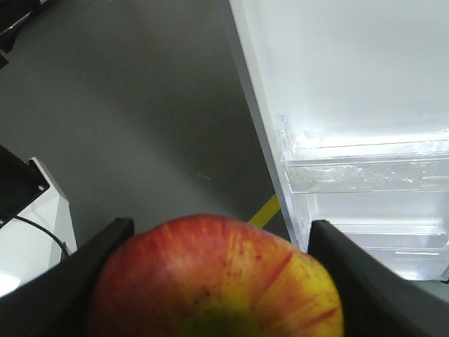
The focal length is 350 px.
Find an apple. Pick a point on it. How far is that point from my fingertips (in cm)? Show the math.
Where the fingertips would meet: pixel (225, 242), depth ~ 12.0 cm
Apple: pixel (203, 275), depth ~ 8.1 cm
Ahead = object depth - fingertip depth = 8.1 - 12.0 = -3.9 cm
Right of the fingertips ~ -0.5 cm
Down from the fingertips ~ -0.2 cm
Distance = sqrt(ahead**2 + right**2 + down**2) = sqrt((-3.9)**2 + (-0.5)**2 + (-0.2)**2) = 3.9 cm
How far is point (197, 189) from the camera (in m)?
1.407
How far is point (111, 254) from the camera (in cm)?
9.2
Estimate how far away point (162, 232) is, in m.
0.091
